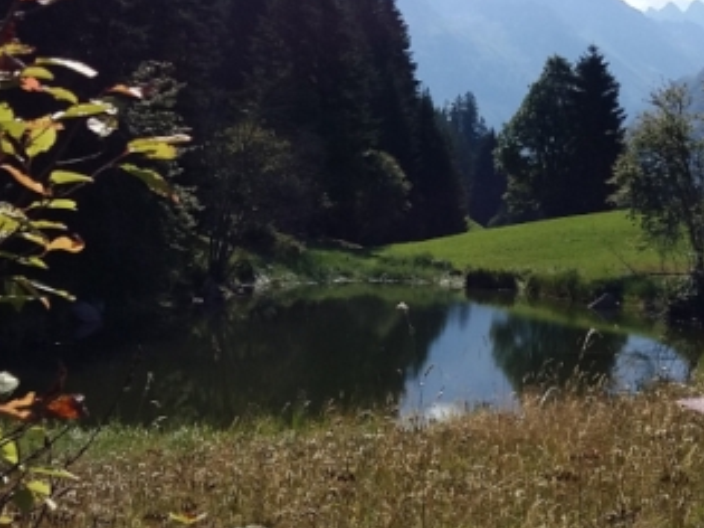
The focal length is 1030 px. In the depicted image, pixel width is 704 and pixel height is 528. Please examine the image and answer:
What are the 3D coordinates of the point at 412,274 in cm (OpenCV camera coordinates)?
(222, 37, 3754)

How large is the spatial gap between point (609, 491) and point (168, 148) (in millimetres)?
3535

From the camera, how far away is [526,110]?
191 ft

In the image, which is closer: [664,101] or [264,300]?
[664,101]

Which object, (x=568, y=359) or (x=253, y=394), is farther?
(x=568, y=359)

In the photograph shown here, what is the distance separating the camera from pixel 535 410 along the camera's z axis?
676 cm

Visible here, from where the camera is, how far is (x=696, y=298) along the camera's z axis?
24.4 meters

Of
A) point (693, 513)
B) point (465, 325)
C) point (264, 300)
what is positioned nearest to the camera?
point (693, 513)

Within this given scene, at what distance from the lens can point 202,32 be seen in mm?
29354

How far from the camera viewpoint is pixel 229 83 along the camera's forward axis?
45.5 m

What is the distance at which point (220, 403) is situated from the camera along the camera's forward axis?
45.5 feet

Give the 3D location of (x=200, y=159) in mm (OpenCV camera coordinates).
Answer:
(-4052, -2800, 28093)

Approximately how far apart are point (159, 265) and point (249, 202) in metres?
9.37

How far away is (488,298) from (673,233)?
6.70 metres

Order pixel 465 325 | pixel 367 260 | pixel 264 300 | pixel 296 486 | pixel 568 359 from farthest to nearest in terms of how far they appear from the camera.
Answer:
pixel 367 260, pixel 264 300, pixel 465 325, pixel 568 359, pixel 296 486

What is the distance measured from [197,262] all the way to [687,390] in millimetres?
23176

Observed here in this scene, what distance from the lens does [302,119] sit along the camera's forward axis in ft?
145

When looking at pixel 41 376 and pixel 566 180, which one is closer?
pixel 41 376

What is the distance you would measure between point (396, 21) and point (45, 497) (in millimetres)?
61428

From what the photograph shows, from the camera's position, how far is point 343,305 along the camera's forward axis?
28196 mm

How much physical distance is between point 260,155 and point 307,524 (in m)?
28.3

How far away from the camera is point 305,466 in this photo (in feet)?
18.1

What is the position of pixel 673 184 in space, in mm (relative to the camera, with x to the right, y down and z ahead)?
(8097, -2000, 25160)
